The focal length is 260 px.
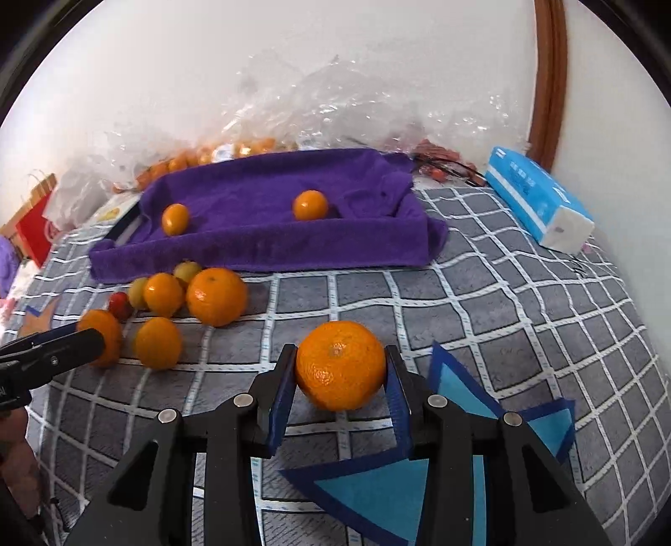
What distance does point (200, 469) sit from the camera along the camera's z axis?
0.294 feet

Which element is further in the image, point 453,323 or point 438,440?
point 453,323

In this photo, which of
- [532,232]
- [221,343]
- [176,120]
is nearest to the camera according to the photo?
[221,343]

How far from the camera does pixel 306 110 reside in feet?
1.140

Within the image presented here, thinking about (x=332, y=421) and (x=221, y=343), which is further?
(x=221, y=343)

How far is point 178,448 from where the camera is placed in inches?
2.03

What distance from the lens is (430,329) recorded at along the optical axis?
0.153 m

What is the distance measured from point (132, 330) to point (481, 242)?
12.45 inches

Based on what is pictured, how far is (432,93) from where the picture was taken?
35.9 cm

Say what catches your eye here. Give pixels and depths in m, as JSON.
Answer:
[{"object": "grey checked cloth", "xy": [482, 303], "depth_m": 0.160}]

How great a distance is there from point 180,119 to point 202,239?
0.465 m

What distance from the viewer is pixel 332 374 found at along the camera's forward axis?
9.4 centimetres

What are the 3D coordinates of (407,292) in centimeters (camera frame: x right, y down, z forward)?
(4.7, 0.4, 17.5)

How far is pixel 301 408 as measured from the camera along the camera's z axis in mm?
117

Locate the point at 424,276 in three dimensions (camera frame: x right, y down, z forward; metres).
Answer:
(0.063, -0.007, 0.188)

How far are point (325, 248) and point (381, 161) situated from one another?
164 millimetres

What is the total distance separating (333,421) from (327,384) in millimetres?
33

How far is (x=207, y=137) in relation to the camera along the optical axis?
398 millimetres
